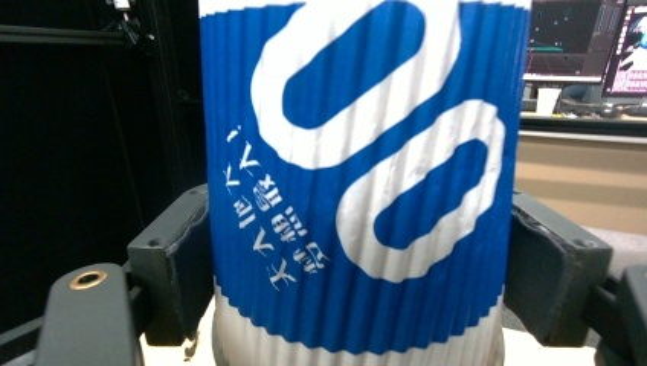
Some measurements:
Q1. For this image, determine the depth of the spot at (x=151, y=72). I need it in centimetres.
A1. The spot at (x=151, y=72) lies at roughly 119.2 cm from the camera.

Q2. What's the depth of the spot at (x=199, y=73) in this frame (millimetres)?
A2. The spot at (x=199, y=73) sits 1226 mm from the camera.

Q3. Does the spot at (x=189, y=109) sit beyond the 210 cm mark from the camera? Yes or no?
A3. no

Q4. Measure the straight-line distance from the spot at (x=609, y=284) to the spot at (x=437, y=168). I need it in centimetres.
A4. Taking depth into account, the spot at (x=609, y=284) and the spot at (x=437, y=168) are 4.5 cm apart.

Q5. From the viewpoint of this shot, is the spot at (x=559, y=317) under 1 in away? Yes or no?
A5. no

